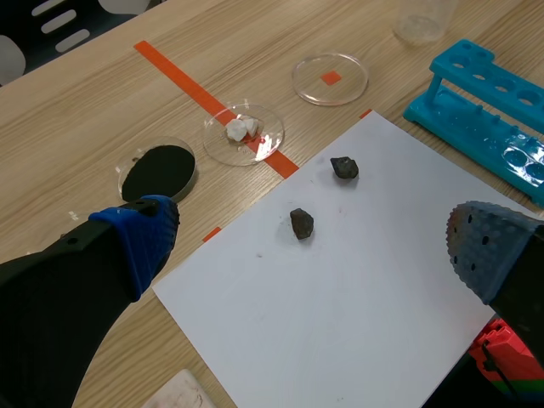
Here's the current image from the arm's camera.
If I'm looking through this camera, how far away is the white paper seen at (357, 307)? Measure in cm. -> 32.3
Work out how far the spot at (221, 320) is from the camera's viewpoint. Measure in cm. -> 32.7
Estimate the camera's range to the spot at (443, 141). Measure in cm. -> 41.3
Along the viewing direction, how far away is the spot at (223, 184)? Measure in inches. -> 16.0
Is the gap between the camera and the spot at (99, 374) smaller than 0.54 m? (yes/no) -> yes
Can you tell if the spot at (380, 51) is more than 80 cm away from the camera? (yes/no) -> no
